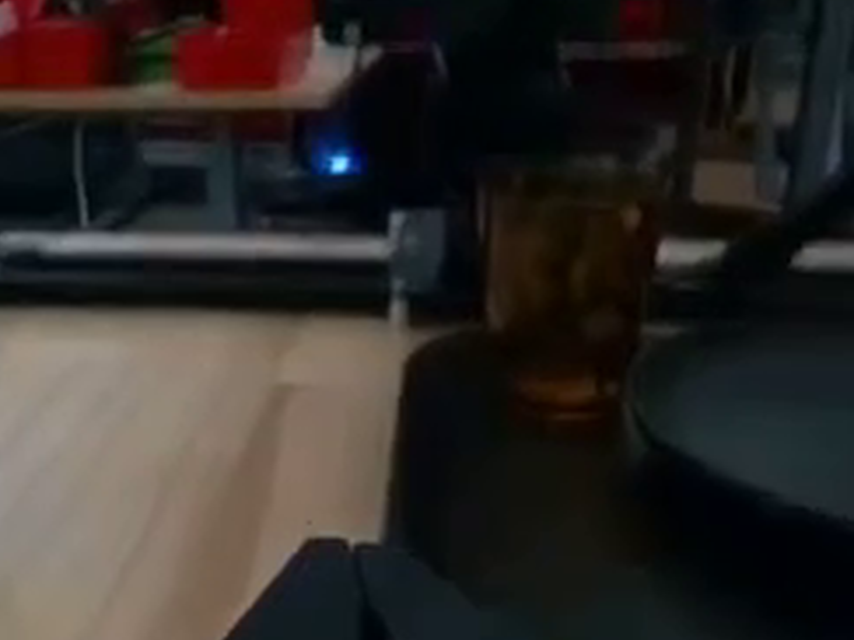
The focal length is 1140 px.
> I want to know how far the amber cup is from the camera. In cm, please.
Somewhere near 52.7cm.
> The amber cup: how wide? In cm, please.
Approximately 7.5cm.
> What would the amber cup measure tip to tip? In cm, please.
around 12.7cm
